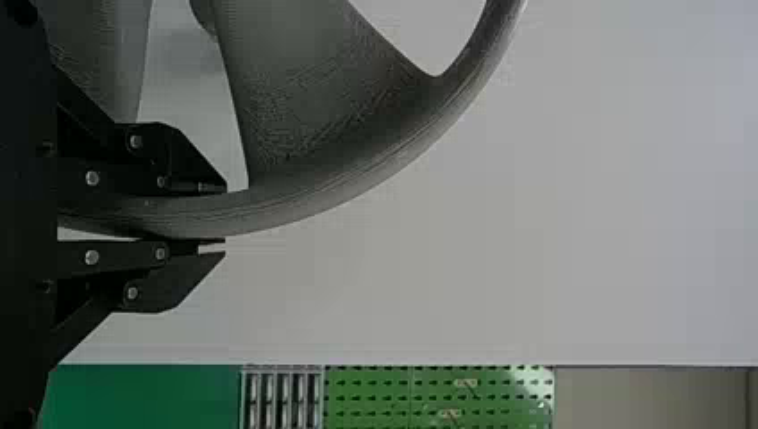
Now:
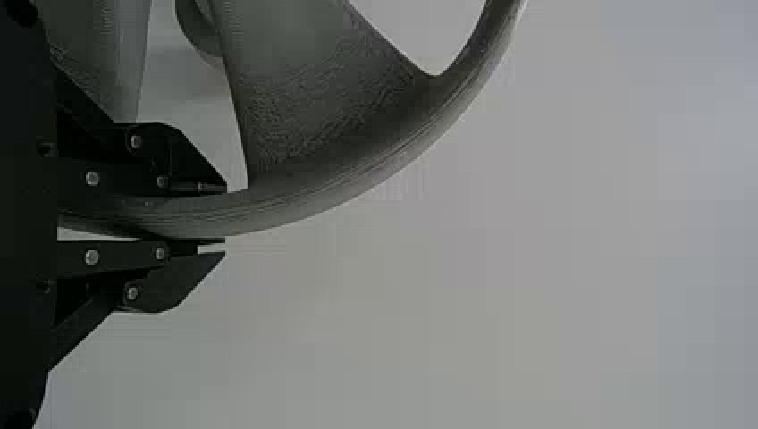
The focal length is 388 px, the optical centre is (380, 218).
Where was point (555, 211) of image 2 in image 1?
[521, 173]
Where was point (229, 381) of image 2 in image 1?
[242, 313]
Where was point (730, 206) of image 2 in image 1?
[680, 169]
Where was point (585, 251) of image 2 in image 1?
[547, 207]
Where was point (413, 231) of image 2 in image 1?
[396, 189]
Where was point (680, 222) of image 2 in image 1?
[634, 183]
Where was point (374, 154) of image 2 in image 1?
moved
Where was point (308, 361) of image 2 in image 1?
[306, 298]
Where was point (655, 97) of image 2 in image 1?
[617, 69]
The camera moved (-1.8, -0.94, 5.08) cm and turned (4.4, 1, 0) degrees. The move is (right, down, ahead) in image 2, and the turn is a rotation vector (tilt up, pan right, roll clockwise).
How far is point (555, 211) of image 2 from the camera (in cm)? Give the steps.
Match in image 1: (521, 173)
Lens distortion: small
With the camera's turn undone = (521, 173) rotated by (-4.4, -1, 0) degrees = (513, 203)
Disparity in x = 513 - 555 = -42 px
Pixels from centre = 513 - 380 = 133 px
Depth = (focal length * move right - pixels from centre * move ahead) / disparity = (388 * (-1.8) - 133 * 5.08) / (-42) = (-698.4 - 675.64) / (-42) = -1374.04 / (-42) = 32.7 cm
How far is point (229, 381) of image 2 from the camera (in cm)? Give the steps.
Match in image 1: (242, 313)
Lens distortion: small
With the camera's turn undone = (242, 313) rotated by (-4.4, -1, 0) degrees = (231, 346)
Disparity in y = 346 - 381 = -35 px
Pixels from centre = 346 - 218 = 128 px
Depth = (focal length * move down - pixels from centre * move ahead) / disparity = (388 * (-0.94) - 128 * 5.08) / (-35) = (-364.72 - 650.24) / (-35) = -1014.96 / (-35) = 29.0 cm
